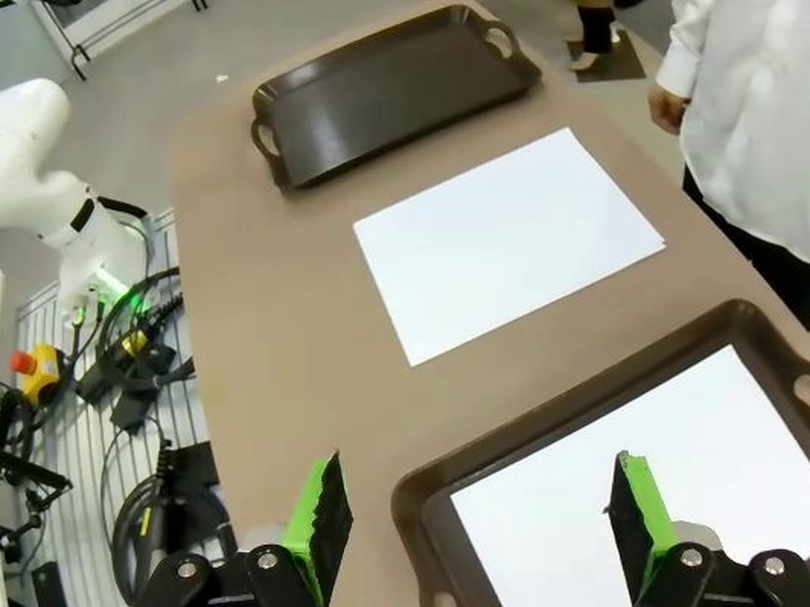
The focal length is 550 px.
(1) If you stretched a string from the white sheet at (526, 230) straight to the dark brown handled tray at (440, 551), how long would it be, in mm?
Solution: 348 mm.
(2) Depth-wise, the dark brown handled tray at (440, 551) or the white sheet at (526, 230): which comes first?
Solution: The dark brown handled tray.
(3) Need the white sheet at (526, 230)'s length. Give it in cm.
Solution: 29.5 cm.
